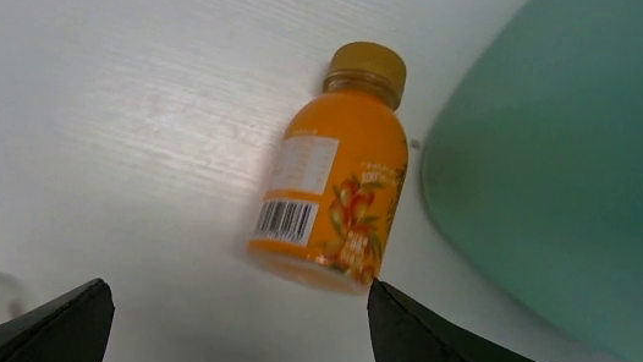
[request] Compared with the short orange bottle, is the bin at (553,171) on the right or the left in the picture?
[reply] right
[request] Would the fingertips end up beyond the short orange bottle if the gripper moved forward exactly 10 cm?
[reply] Yes.
